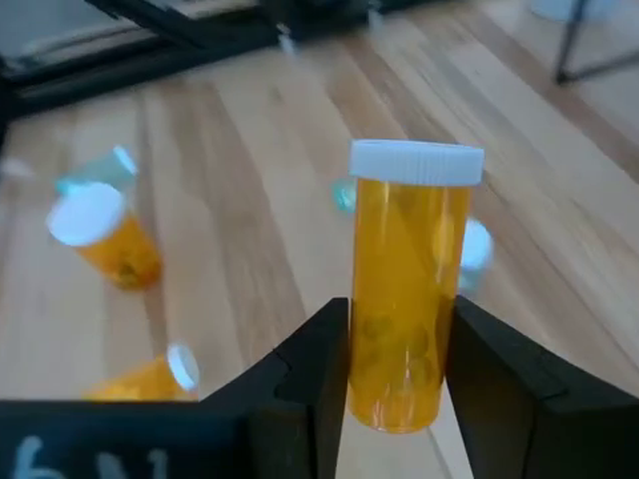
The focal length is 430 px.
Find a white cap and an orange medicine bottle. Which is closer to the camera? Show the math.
White cap: pixel (85, 217), depth ≈ 26.4 cm
Orange medicine bottle: pixel (417, 174), depth ≈ 8.2 cm
Depths: 8.2 < 26.4
Answer: orange medicine bottle
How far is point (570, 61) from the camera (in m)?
0.42
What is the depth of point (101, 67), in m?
0.47
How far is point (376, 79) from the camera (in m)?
0.44
